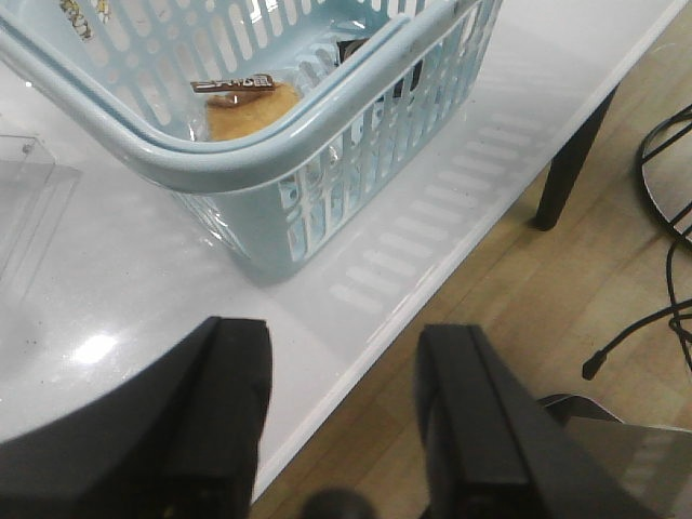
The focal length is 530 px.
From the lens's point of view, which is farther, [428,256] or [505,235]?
[505,235]

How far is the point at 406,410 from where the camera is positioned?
1.10m

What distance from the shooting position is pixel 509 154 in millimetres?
444

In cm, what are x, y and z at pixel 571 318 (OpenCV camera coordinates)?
(50.4, 18.6, 119.8)

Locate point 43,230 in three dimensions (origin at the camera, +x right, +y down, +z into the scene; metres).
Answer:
(-0.244, -0.004, 0.430)

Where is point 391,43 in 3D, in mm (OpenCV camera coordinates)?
(21, -90, 249)

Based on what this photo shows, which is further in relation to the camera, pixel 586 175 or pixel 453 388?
pixel 586 175

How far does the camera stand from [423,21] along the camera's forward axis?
10.04 inches

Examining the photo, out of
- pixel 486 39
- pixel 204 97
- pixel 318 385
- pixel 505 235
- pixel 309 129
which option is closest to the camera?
pixel 309 129

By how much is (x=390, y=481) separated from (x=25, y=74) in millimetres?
990

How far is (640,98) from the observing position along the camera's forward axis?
150.3cm

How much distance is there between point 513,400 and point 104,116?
21.4 centimetres

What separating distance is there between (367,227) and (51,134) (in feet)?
0.98

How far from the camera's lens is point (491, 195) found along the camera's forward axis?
16.75 inches

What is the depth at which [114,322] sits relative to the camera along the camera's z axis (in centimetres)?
38.9

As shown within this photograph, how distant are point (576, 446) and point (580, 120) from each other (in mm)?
436

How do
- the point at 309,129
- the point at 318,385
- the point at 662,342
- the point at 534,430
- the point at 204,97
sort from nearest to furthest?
the point at 534,430, the point at 309,129, the point at 318,385, the point at 204,97, the point at 662,342

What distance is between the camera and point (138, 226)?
1.405 ft

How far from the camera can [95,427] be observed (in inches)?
2.94

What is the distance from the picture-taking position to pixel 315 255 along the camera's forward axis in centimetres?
40.5

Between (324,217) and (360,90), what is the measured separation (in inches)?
5.32

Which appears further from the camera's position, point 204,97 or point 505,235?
point 505,235

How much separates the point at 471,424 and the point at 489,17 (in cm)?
34.8
